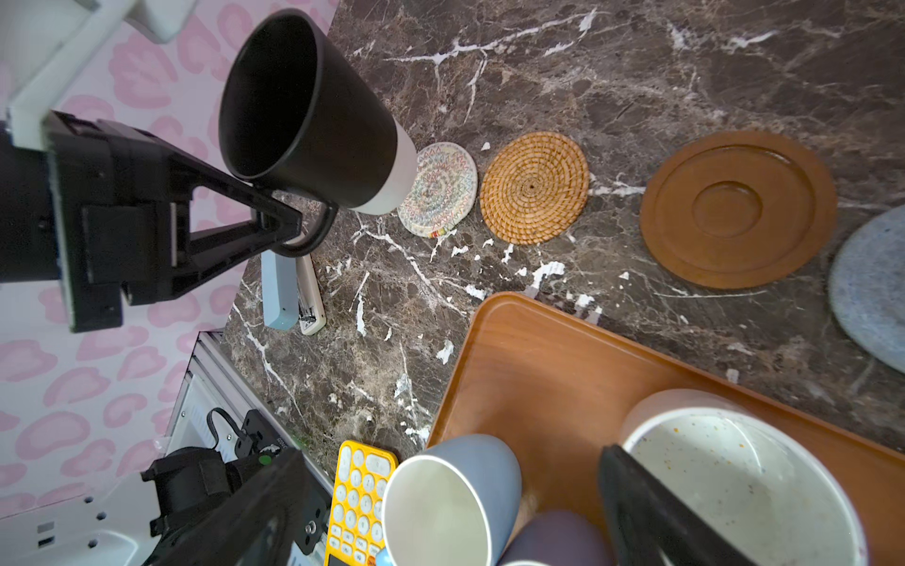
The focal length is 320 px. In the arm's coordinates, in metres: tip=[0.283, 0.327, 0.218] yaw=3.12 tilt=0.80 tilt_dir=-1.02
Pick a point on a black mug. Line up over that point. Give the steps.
Black mug: at (312, 113)
Spot straight below the gripper: (568, 389)
Error right in the image ≈ -0.076 m
Error up in the image ≈ 0.135 m
Image right, in the arm's axes = (cos(yaw), sin(yaw)) = (cos(3.12), sin(3.12)) = (-1.000, 0.022)
Image up, in the arm's axes = (-sin(yaw), cos(yaw)) = (-0.022, -1.000)
Move = error right × image right + error up × image up = -0.076 × (-1.000, 0.022) + 0.135 × (-0.022, -1.000) = (0.073, -0.137) m
Target = tip + move = (0.283, 0.327) + (0.073, -0.137) = (0.356, 0.190) m
Length of the move = √(0.073² + (-0.137)²) = 0.155 m
Lined up to begin with (within 0.02 m)? 0.155 ≥ 0.02, so no
